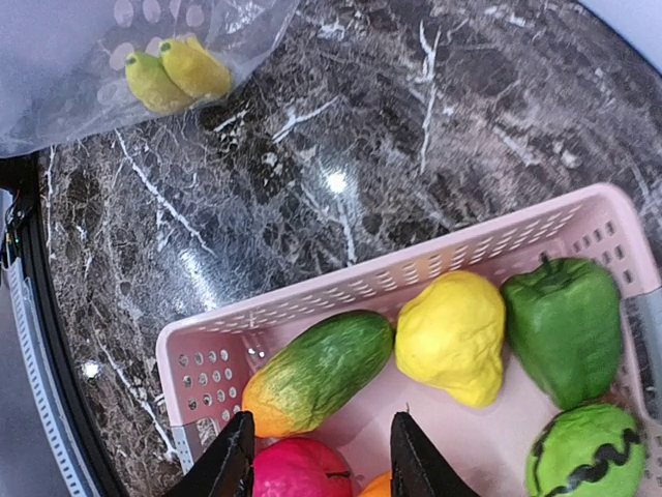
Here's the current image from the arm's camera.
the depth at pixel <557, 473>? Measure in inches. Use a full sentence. The distance between the lens and pixel <557, 473> is 5.4 in.
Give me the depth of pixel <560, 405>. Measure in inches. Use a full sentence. In camera coordinates, pixel <560, 405> has a depth of 6.5 in.
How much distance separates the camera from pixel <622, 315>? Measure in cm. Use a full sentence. Pixel <622, 315> lies at roughly 15.5 cm from the camera.
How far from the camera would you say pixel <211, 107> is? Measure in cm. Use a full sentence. The distance from the camera to pixel <211, 107> is 34.5 cm.
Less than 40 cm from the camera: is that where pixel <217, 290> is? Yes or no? yes
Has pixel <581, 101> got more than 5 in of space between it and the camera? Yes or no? yes
